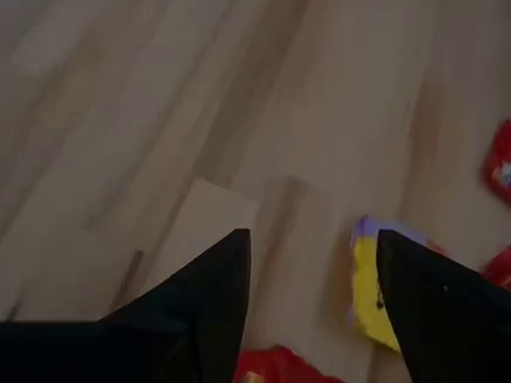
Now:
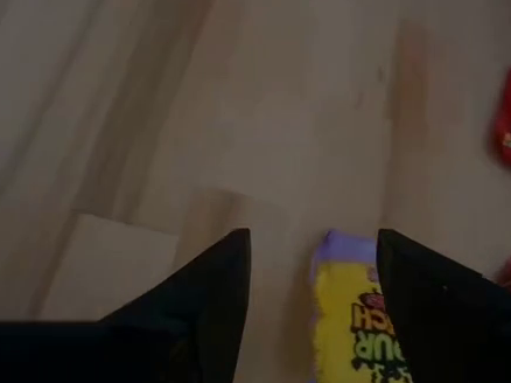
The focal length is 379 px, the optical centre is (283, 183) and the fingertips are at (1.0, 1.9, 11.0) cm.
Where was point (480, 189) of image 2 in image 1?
[471, 206]
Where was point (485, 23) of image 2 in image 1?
[487, 85]
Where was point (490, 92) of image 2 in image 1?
[486, 137]
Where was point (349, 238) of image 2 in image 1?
[378, 222]
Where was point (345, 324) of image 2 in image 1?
[373, 277]
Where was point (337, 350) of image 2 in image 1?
[367, 294]
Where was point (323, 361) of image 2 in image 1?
[358, 300]
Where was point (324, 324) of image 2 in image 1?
[359, 274]
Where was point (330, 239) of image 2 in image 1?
[364, 222]
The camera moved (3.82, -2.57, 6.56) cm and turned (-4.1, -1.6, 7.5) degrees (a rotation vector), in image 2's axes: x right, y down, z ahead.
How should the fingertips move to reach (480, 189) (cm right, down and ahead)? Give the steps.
Same point in image 1: (471, 206)
Lens distortion: small
Without the rotation = (471, 206) rotated by (4.1, 1.6, -7.5) degrees = (484, 153)
Parallax in y = 153 - 189 = -36 px
Pixels from centre = 153 - 183 = -30 px
Depth = (focal length · move down - pixels from centre · move ahead) / parallax = (379 · (-2.57) - (-30) · 6.56) / (-36) = (-974.03 - (-196.8)) / (-36) = -777.23 / (-36) = 21.6 cm
Right of the camera = (x - centre x) · depth / focal length = (480 - 283) · 21.6 / 379 = 11.2 cm
Down from the camera = (y - centre y) · depth / focal length = (189 - 183) · 21.6 / 379 = 0.3 cm
Offset = (right, down, depth) - fingertips = (11.2, 0.3, 21.6) - (1.0, 1.9, 11.0) = (10.2, -1.6, 10.6) cm
Would the fingertips close on that exact spot? no
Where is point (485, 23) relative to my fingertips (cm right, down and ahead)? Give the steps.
Same point in image 1: (487, 85)
Lens distortion: small
Without the rotation = (487, 85) rotated by (4.1, 1.6, -7.5) degrees = (489, 26)
Parallax in x = 489 - 485 = 4 px, too small to triangulate
Depth by eye ≈ 25.5 cm
Right of the camera ≈ 13.8 cm
Down from the camera ≈ -10.9 cm
Offset = (right, down, depth) - fingertips = (13.8, -10.9, 25.5) - (1.0, 1.9, 11.0) = (12.8, -12.8, 14.5) cm
Would the fingertips close on that exact spot? no
